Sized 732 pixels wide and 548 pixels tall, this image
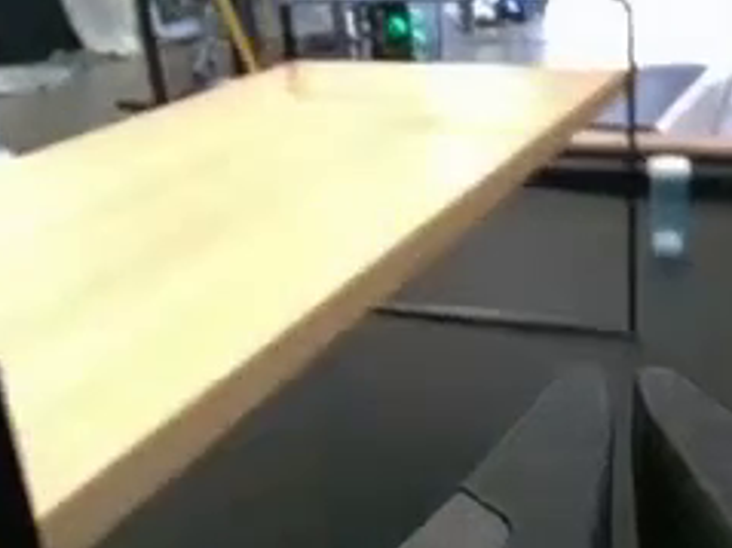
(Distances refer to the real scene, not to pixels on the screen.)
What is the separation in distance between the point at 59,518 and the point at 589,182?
630mm

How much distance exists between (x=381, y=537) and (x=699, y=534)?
0.331 metres

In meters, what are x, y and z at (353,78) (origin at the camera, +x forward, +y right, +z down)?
(0.521, -0.004, -0.102)

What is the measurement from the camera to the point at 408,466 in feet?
1.443

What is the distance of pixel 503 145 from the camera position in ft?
1.225

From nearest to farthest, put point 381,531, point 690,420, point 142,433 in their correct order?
point 690,420
point 142,433
point 381,531

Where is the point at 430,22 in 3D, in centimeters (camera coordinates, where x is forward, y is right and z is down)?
(366.4, 24.8, -92.9)

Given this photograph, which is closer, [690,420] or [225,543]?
[690,420]

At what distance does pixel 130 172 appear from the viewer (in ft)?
1.255

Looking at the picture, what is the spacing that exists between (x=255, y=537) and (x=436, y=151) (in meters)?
0.170

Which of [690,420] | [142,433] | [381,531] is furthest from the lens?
[381,531]

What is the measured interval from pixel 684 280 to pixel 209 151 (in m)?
0.313

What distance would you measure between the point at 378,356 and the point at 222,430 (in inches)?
12.80

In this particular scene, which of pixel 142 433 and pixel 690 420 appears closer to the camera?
pixel 690 420

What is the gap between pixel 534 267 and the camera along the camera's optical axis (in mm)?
630

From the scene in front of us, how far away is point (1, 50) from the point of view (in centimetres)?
401.9

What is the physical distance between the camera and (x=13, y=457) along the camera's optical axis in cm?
16.6

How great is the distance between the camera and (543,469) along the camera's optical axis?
7.9 centimetres

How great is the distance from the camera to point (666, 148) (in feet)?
2.610

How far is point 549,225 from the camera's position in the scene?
0.700 metres

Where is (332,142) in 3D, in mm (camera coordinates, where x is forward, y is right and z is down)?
(401, -12, -52)
